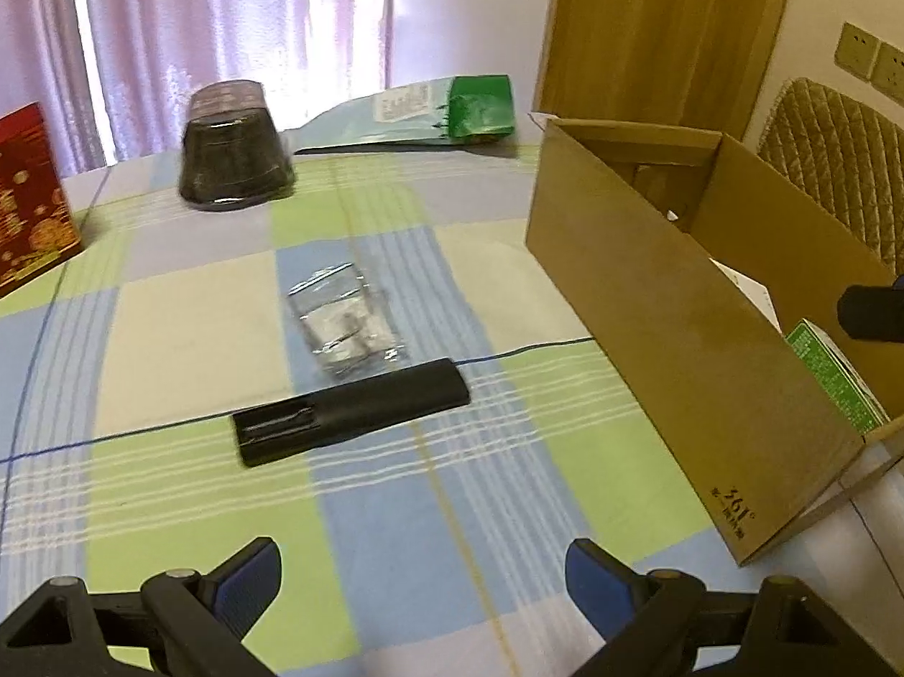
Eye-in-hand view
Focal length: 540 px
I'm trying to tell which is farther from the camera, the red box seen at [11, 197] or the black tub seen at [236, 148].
the black tub
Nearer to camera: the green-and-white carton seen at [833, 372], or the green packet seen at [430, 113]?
The green-and-white carton.
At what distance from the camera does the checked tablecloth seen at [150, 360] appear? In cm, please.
Around 35.8cm.
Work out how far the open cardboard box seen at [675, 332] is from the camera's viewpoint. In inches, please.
About 11.8in.
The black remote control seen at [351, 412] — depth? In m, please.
That's 0.328m.
